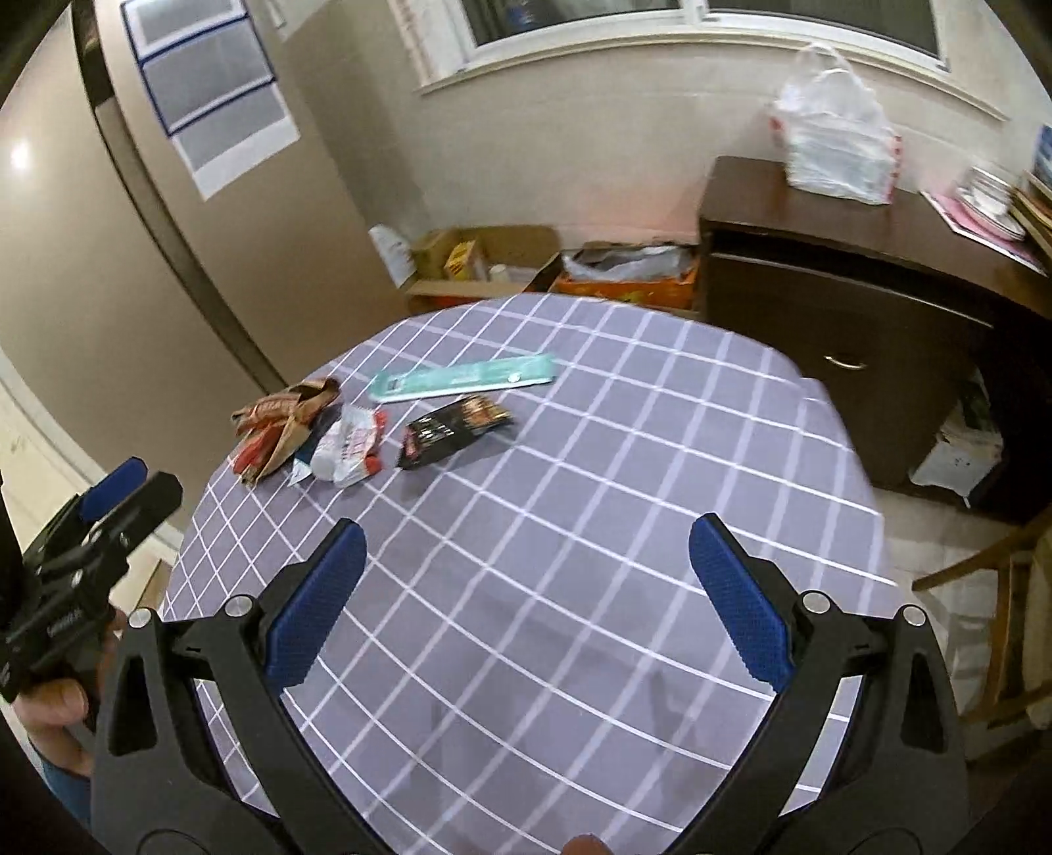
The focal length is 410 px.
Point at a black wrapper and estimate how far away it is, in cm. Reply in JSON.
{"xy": [454, 431], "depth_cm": 26.7}
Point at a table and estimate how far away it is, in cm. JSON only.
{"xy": [592, 461], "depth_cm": 24.3}
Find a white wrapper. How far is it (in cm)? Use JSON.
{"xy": [349, 448], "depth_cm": 28.5}
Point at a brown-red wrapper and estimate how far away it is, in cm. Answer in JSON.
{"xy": [283, 428], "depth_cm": 27.7}
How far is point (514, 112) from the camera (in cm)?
91.0
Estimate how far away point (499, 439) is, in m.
0.273
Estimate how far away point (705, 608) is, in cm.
16.8
